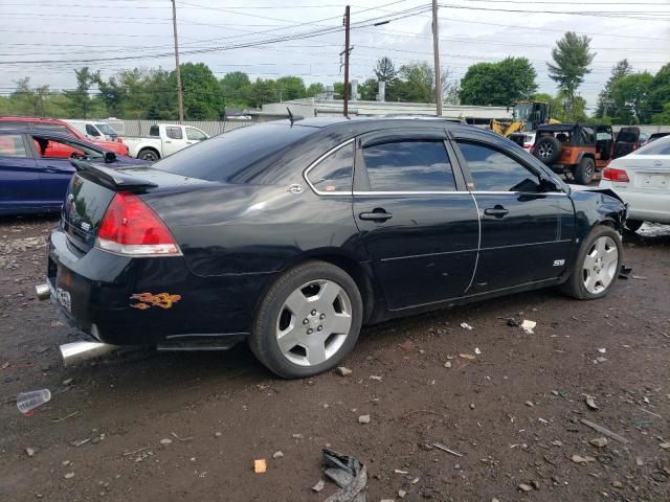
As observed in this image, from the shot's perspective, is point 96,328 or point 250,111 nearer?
point 96,328

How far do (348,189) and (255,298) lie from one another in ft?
2.92

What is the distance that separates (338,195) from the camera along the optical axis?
3.25 m

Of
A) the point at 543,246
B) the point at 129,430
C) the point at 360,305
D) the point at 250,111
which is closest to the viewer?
the point at 129,430

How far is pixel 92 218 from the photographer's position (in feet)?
9.46

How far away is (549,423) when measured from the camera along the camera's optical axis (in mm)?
2877

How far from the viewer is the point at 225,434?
2703 mm

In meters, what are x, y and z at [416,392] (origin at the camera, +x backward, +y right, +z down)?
(-3.16, 0.48, 0.83)

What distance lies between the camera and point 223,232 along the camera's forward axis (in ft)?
9.21

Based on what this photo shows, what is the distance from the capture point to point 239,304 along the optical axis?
9.53ft

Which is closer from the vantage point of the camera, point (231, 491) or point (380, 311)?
point (231, 491)

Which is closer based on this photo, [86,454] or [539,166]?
[86,454]

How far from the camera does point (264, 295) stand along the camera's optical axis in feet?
9.82

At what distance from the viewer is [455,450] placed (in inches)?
103

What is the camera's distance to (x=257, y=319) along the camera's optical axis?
3012 mm

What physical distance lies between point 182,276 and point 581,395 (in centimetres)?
238

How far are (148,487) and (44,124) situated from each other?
12921 mm

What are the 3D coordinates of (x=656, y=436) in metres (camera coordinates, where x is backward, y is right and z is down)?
(-2.78, 1.66, 0.96)

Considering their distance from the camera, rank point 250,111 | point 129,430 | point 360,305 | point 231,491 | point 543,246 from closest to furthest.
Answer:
1. point 231,491
2. point 129,430
3. point 360,305
4. point 543,246
5. point 250,111

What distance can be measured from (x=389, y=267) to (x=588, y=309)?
2.30 m

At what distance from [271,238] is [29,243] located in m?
5.42

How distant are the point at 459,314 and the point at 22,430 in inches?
125

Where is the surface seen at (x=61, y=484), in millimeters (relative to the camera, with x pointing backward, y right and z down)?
(-2328, -1182, 1011)
